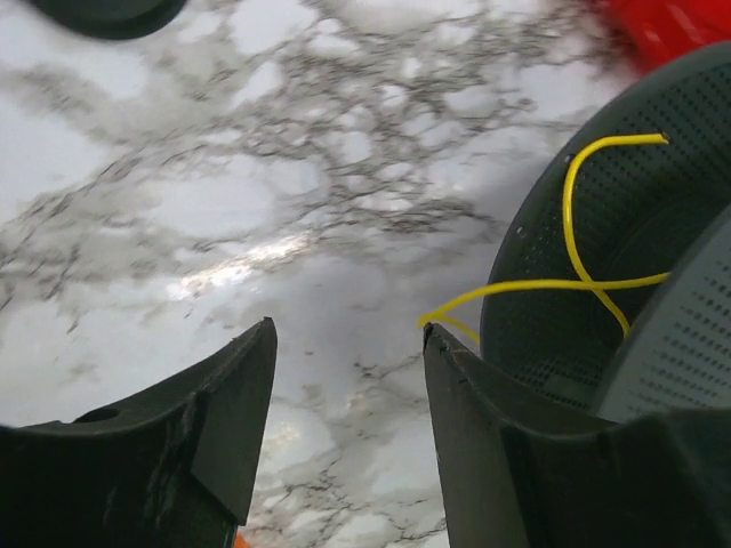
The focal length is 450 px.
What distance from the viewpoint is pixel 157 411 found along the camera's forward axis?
0.252 ft

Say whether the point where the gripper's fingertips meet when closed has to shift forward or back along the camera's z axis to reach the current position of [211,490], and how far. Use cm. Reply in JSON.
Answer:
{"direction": "back", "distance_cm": 5.9}

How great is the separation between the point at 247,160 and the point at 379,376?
0.167 m

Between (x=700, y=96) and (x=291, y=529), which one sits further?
(x=291, y=529)

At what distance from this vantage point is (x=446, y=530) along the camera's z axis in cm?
31.2

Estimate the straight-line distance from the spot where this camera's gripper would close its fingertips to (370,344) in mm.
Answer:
155

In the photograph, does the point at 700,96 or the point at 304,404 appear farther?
the point at 304,404

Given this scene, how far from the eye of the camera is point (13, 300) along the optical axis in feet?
0.865

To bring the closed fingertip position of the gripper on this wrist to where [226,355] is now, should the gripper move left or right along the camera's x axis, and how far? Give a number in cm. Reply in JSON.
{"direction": "left", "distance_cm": 2.9}

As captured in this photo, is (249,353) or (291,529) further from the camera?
(291,529)

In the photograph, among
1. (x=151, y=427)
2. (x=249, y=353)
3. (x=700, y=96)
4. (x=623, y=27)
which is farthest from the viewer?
(x=623, y=27)

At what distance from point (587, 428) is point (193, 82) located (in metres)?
0.297

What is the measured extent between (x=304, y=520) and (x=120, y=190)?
0.243 meters

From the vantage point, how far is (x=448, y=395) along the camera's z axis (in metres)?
0.110

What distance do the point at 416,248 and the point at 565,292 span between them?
13.5 cm

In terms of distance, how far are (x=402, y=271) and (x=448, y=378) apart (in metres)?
0.197

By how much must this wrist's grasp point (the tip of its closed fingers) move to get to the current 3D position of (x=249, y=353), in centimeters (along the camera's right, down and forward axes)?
(-2.5, 0.1, -3.3)

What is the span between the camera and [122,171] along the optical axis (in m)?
0.274

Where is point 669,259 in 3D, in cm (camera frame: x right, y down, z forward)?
(11.7, -0.8, 17.1)

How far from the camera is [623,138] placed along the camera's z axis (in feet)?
0.523

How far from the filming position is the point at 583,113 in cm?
32.8

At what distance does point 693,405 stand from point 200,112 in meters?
0.291

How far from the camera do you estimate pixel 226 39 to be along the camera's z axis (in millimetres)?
284

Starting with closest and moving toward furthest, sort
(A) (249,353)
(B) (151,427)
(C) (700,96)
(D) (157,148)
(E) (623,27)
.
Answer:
(B) (151,427)
(A) (249,353)
(C) (700,96)
(D) (157,148)
(E) (623,27)

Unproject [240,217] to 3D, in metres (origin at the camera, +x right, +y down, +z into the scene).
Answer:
(-0.082, -0.040, 0.286)

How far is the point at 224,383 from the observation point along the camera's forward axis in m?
0.097

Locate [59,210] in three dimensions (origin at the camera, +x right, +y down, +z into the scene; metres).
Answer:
(-0.187, -0.042, 0.268)
